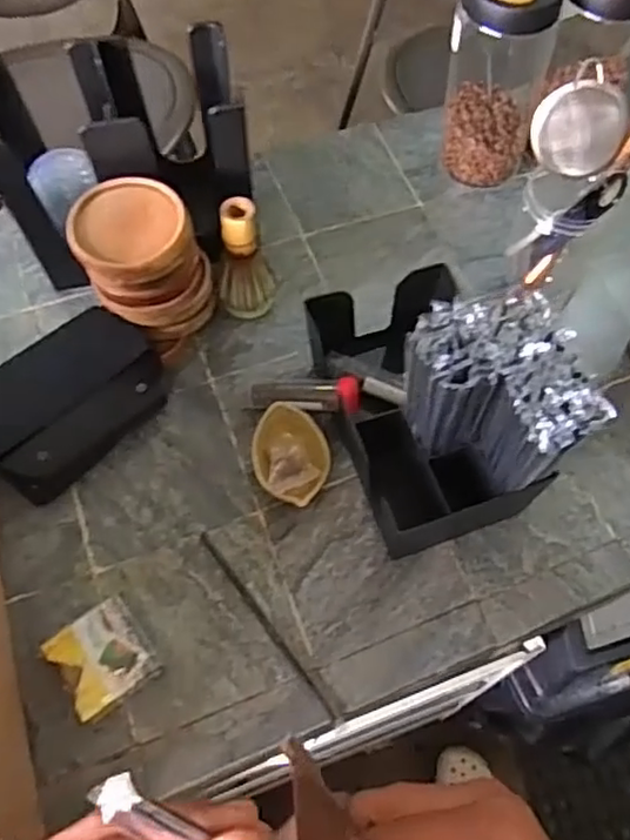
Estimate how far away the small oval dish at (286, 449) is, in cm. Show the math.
Opposite edges: (290, 403), (290, 505)
Real size ≈ 9.4 cm
Size in the image = 505 - 403 = 102 px
Focal length ≈ 720 px
Depth = focal length × real size / size in the image = 720 × 9.4 / 102 = 66.4 cm
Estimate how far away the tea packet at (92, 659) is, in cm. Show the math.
Opposite edges: (63, 683), (144, 637)
Real size ≈ 7.4 cm
Size in the image = √((144 - 63)² + (683 - 637)²) = 93 px
Depth = focal length × real size / size in the image = 720 × 7.4 / 93 = 57.3 cm
